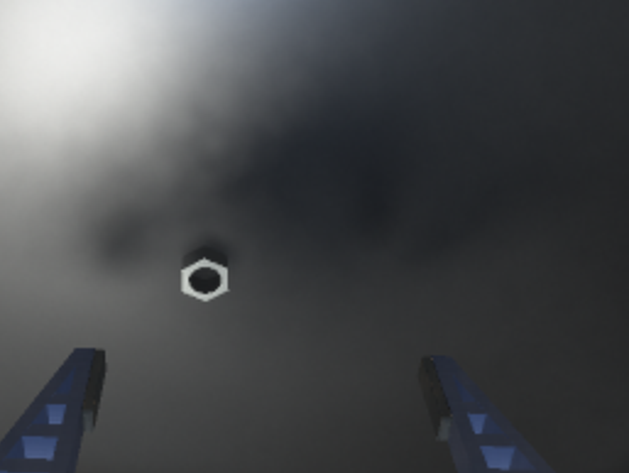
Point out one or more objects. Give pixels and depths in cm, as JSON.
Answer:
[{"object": "tray", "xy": [157, 20], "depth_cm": 12.6}, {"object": "nut", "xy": [204, 285], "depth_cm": 15.7}]

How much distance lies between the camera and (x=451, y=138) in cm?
14.8

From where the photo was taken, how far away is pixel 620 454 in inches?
8.19

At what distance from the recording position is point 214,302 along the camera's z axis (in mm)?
163

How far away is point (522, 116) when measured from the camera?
14.8 centimetres

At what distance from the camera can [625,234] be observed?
168 mm

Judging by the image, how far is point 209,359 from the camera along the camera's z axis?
17.2 cm

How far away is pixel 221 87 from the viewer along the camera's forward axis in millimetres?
135
